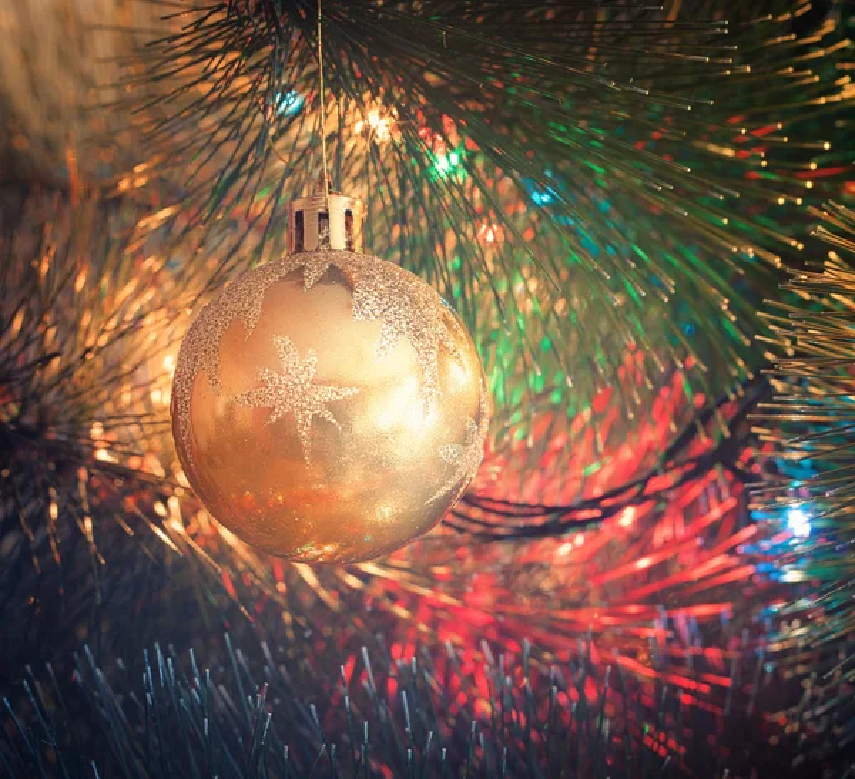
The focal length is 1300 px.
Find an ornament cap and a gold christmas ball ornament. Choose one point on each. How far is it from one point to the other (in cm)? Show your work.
Ornament cap: pixel (325, 222), depth ≈ 26.0 cm
Gold christmas ball ornament: pixel (329, 398), depth ≈ 23.0 cm
Offset in the image plane ≈ 3.5 cm
Depth offset = 26.0 - 23.0 = 3.0 cm
Total distance = √(offset in the image plane² + depth offset²) = √(3.5² + 3.0²) = 4.6 cm
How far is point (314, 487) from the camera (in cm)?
23.3
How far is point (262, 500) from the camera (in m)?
0.237
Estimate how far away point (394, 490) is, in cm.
23.7
